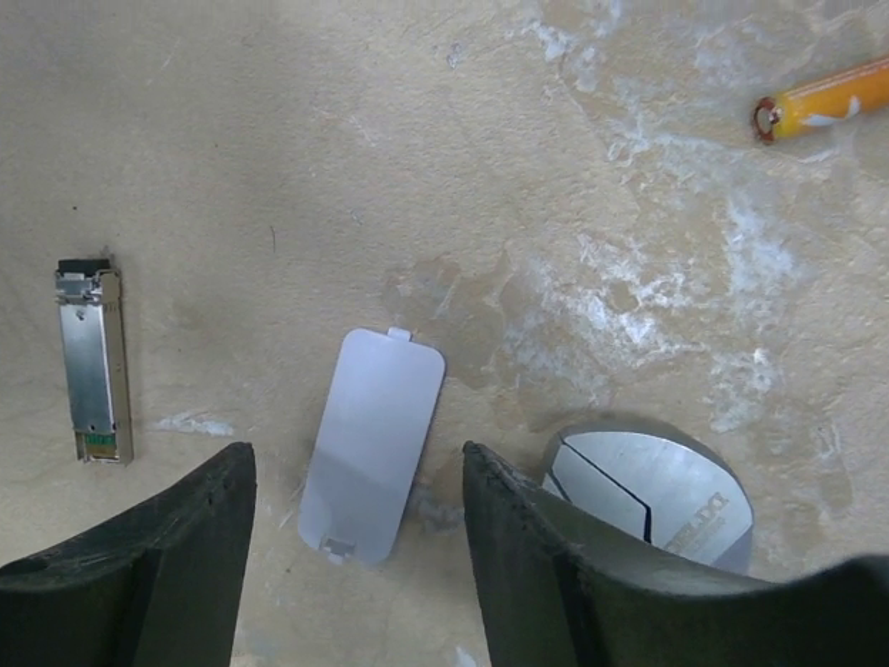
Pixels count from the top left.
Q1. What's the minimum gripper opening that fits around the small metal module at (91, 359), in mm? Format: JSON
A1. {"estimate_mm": 16}

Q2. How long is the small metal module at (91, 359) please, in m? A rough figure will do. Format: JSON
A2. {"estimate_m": 0.06}

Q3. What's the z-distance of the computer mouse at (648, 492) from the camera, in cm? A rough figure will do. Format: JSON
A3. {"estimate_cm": 14}

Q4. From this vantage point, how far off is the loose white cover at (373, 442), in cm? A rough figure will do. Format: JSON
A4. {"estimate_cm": 16}

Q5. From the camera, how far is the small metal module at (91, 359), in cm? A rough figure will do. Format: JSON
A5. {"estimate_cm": 17}

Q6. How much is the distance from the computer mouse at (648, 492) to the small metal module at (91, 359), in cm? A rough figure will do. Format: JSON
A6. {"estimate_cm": 15}

